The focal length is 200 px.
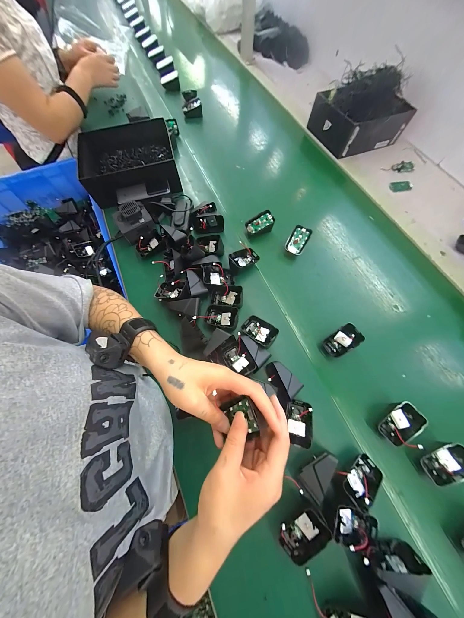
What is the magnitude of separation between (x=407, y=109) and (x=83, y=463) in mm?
1093

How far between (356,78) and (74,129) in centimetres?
87.3

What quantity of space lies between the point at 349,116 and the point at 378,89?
7.5 cm

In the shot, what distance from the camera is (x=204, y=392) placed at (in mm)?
230

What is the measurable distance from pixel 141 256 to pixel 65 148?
0.599m

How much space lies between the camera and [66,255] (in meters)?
0.654

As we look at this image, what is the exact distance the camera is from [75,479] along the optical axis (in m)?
0.170

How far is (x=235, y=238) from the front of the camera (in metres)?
0.523

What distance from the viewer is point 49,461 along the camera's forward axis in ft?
0.527

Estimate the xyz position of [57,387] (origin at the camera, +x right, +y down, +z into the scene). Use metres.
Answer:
(-0.161, 0.073, 0.185)

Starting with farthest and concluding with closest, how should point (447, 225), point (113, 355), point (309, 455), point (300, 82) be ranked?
point (300, 82) > point (447, 225) > point (309, 455) > point (113, 355)

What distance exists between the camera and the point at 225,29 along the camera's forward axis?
3.420 feet

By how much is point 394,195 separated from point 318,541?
0.801 meters

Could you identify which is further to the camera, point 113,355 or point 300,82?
point 300,82

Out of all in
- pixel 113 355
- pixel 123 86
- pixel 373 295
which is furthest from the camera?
pixel 123 86

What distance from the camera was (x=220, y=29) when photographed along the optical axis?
1.040 m

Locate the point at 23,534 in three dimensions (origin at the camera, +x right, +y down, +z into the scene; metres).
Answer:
(-0.135, 0.146, 0.130)

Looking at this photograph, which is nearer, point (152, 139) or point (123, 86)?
point (152, 139)

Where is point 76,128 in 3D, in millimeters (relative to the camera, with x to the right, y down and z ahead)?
(-516, -597, 663)

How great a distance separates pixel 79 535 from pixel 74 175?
96.5cm

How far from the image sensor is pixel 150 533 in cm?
20.5

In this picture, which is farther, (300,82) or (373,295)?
(300,82)

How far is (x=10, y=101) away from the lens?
562 mm
